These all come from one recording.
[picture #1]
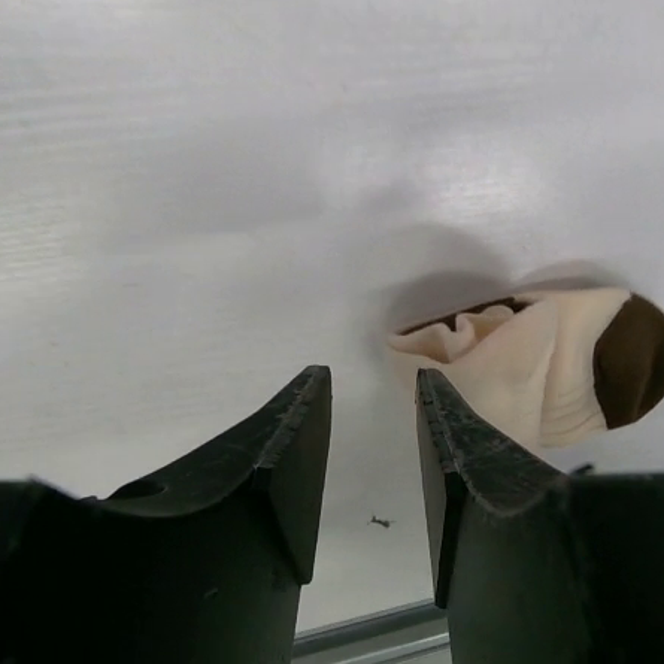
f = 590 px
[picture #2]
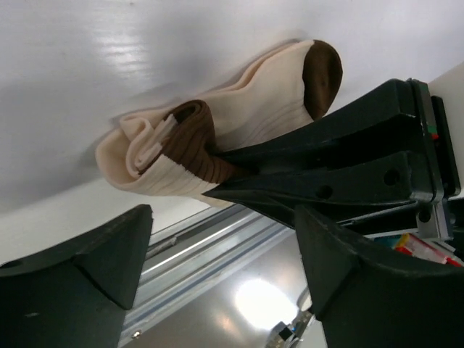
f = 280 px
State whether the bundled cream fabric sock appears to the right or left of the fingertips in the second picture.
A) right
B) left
B) left
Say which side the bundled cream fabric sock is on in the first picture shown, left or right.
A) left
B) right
B) right
